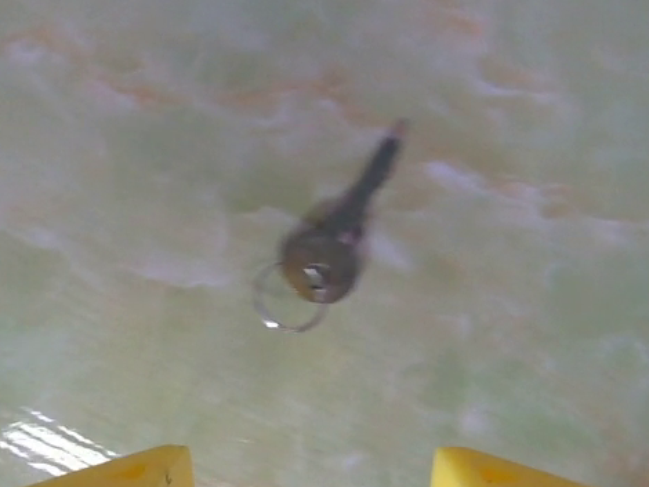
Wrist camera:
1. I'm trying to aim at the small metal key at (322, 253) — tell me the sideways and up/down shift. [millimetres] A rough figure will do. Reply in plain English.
Just 2 millimeters right and 11 millimeters up.
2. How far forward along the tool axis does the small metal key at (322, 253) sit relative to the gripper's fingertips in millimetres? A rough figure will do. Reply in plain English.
49 millimeters.
